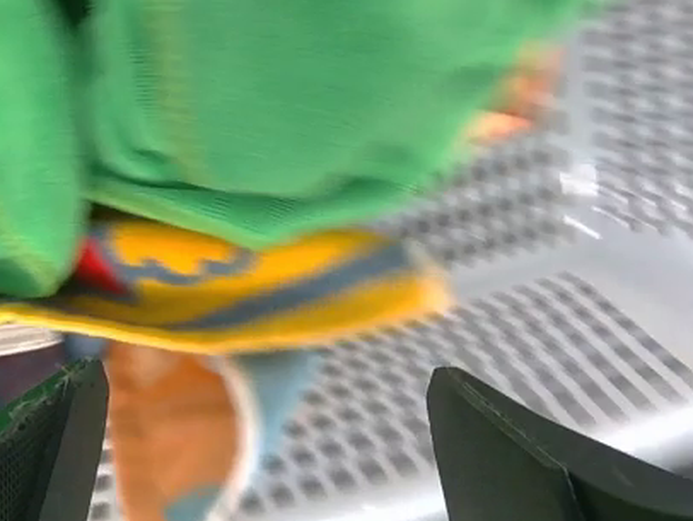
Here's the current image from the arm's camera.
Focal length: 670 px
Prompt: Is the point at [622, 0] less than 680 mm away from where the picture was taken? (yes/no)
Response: yes

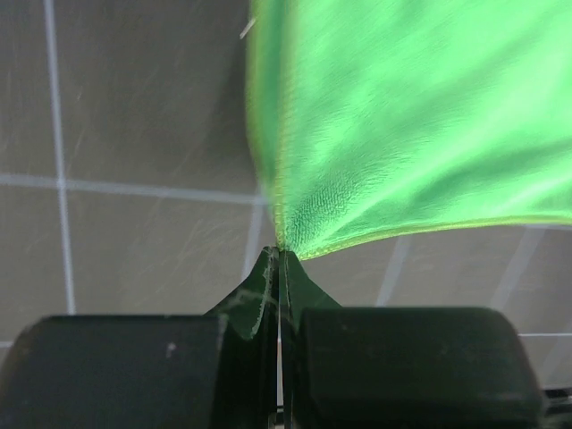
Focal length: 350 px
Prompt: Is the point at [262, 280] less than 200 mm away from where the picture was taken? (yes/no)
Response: yes

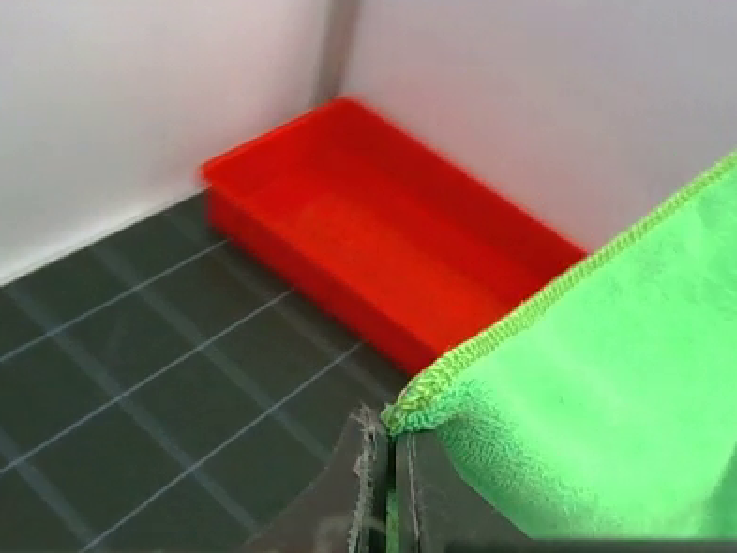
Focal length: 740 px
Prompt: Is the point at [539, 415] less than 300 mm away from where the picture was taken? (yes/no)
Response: yes

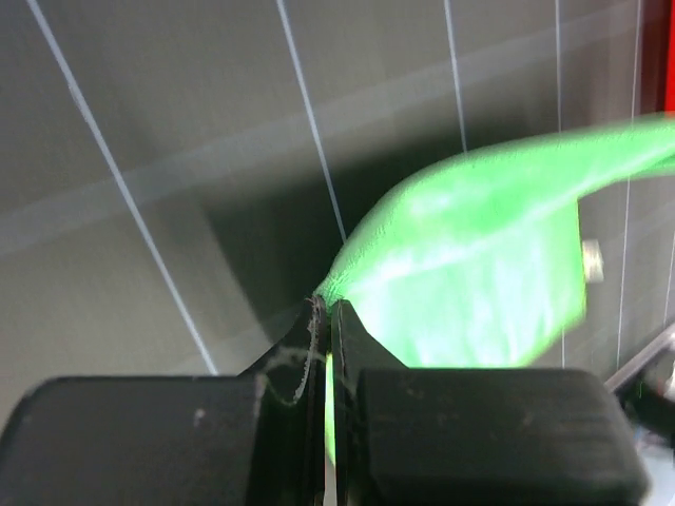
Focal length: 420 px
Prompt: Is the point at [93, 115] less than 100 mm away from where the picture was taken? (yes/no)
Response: no

